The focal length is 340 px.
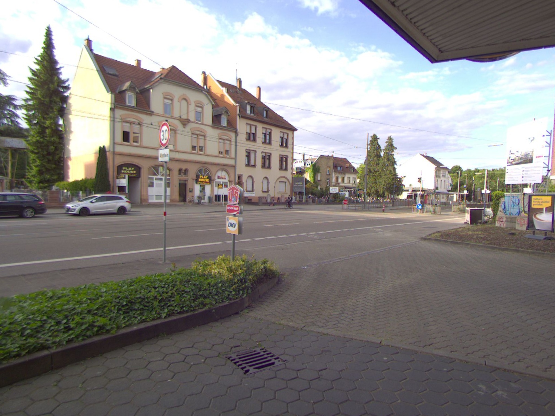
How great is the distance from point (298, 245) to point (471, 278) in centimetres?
606

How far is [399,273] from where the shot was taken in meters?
7.43

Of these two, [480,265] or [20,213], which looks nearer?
[480,265]

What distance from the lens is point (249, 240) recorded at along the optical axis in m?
12.8

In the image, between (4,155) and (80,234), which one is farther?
(4,155)

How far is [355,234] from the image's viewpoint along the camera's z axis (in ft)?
50.6

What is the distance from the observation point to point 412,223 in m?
22.2

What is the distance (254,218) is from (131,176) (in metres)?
21.0

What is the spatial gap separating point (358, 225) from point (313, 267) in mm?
11881

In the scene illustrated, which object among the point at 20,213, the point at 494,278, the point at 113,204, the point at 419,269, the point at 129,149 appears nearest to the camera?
the point at 494,278

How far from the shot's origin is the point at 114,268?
733 cm

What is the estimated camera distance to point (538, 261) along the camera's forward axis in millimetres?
8349

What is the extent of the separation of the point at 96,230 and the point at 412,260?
39.1 ft

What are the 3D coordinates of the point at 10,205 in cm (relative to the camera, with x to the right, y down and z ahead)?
(-1607, -13, 2063)

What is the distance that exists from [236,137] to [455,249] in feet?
123

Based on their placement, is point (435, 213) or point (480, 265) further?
point (435, 213)

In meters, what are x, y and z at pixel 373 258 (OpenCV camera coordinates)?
(2.61, 1.31, 9.30)

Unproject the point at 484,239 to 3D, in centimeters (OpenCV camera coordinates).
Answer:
(698, 101, 1150)

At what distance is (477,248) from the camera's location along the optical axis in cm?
1063

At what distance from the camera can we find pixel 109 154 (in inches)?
1284

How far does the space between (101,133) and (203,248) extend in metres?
28.0

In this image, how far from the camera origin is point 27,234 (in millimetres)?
12234

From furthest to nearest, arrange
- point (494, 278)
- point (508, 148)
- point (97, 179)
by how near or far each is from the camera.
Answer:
point (97, 179) → point (508, 148) → point (494, 278)
